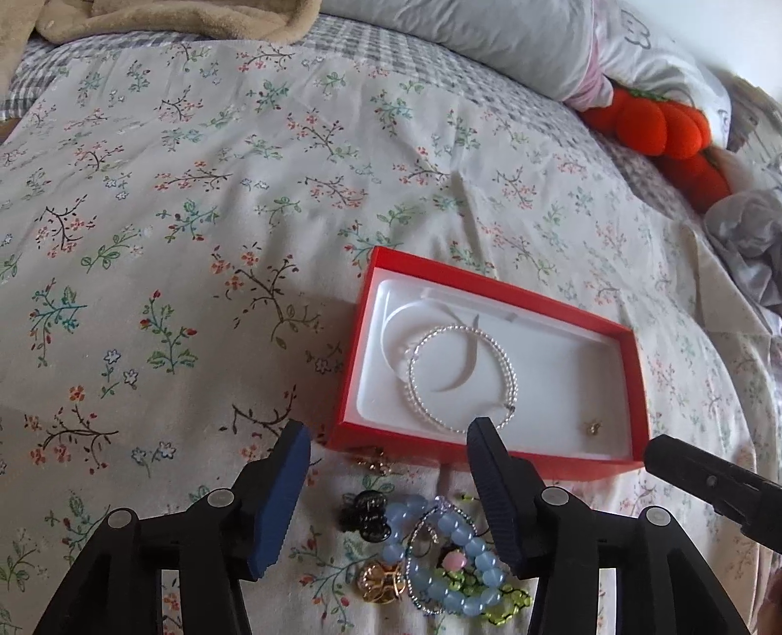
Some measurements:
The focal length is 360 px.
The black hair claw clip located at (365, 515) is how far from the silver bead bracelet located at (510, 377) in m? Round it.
0.10 meters
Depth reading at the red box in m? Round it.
0.20 meters, roughly.
